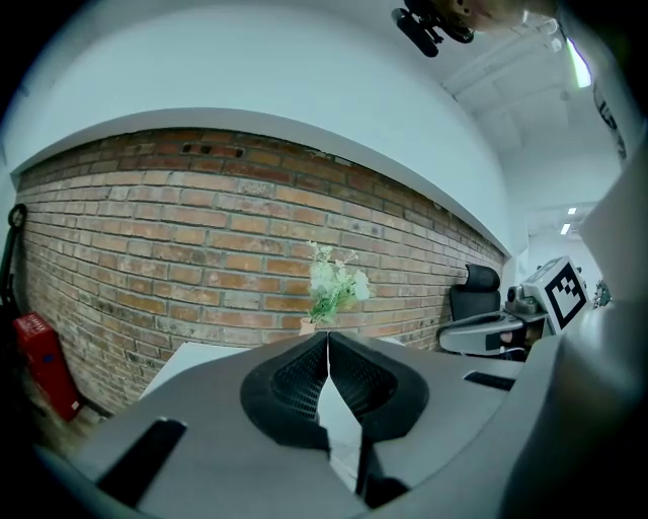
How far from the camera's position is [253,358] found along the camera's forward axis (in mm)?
62

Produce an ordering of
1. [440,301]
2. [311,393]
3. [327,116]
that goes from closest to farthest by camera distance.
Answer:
1. [311,393]
2. [327,116]
3. [440,301]

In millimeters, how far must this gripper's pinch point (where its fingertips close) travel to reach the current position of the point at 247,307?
403

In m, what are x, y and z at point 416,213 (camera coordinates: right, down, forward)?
(0.442, -0.213, 0.655)

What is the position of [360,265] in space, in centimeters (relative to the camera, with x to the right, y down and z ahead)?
(13.4, 2.7, 55.0)

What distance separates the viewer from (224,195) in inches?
15.48

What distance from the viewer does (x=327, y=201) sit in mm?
505

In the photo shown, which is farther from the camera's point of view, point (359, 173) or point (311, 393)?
point (359, 173)

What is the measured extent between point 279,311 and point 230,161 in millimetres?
502

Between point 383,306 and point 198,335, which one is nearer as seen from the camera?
point 198,335

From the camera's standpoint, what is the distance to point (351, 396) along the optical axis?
6.9 cm

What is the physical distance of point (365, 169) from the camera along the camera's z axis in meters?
0.55

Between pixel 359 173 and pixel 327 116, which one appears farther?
pixel 359 173

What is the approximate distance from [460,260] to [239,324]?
123.8cm

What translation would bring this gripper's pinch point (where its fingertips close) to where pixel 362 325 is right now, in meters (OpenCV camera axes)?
(0.142, 0.212, 0.447)

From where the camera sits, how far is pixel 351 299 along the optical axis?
37.4 cm

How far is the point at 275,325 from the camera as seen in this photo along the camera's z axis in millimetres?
447

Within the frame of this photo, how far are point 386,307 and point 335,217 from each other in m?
0.42

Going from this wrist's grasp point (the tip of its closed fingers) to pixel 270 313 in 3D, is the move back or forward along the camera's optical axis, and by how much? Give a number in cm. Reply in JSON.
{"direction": "forward", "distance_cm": 33.3}

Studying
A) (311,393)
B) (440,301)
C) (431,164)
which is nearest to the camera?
(311,393)

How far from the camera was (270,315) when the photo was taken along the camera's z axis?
0.44 m

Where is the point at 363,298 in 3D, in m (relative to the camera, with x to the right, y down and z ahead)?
(0.087, 0.089, 0.323)

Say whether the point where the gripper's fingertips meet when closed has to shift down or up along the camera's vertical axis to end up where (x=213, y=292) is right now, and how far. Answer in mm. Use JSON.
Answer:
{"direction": "down", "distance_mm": 48}

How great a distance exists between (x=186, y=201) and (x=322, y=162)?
0.46m

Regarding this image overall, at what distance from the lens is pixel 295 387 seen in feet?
0.20

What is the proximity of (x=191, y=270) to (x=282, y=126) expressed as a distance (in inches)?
19.30

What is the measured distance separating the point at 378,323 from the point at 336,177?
0.59 meters
